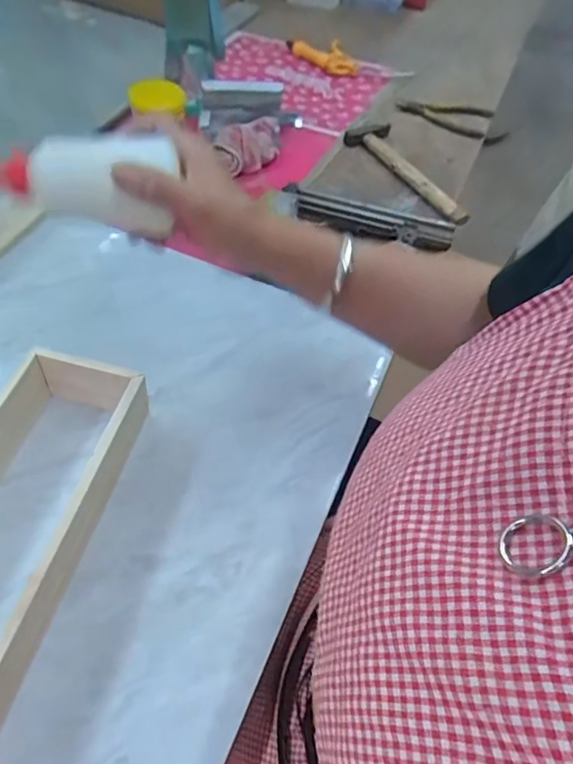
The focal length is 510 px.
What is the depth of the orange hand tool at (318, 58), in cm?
92.5
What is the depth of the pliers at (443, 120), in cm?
81.9
